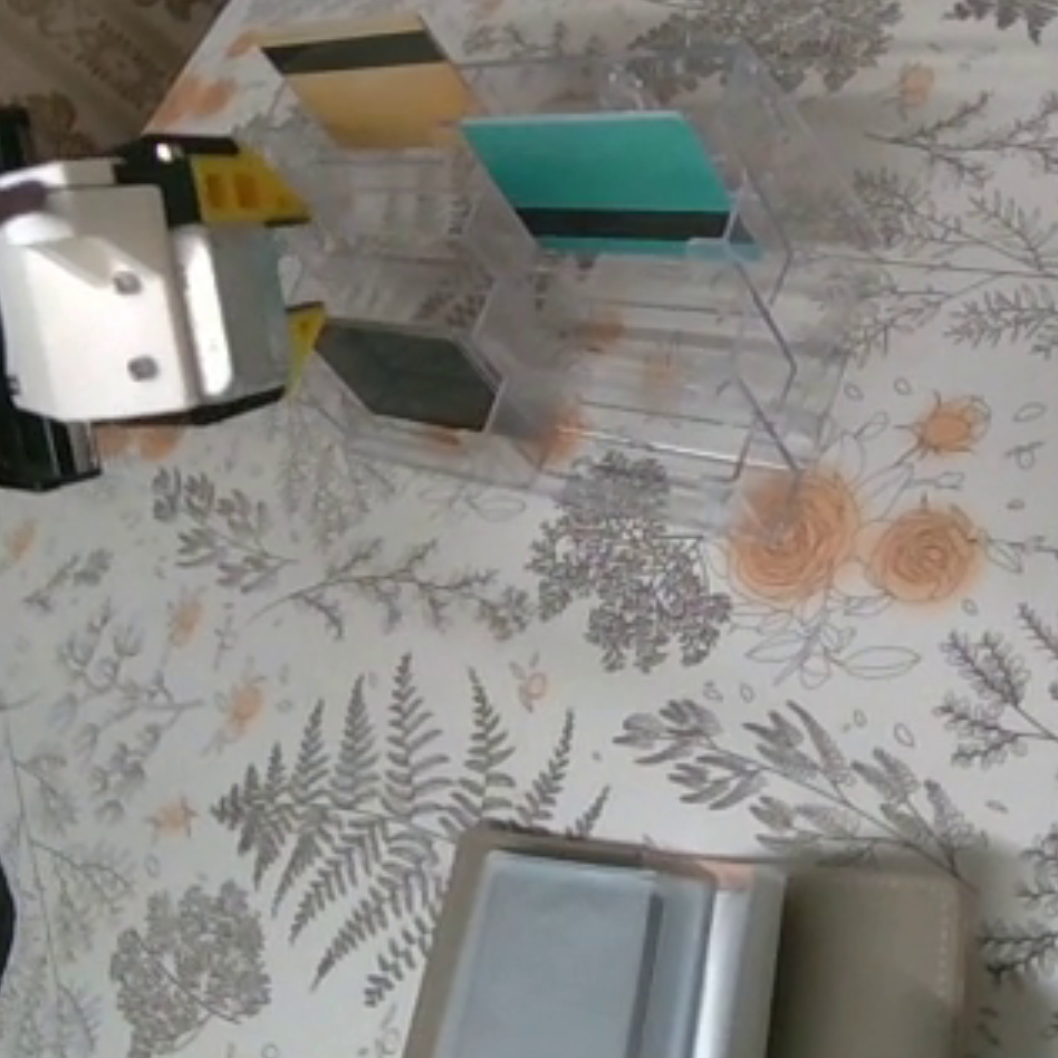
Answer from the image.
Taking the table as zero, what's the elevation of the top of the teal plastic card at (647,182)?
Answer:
9.5 centimetres
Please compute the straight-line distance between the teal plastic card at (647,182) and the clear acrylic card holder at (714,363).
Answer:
7.9 centimetres
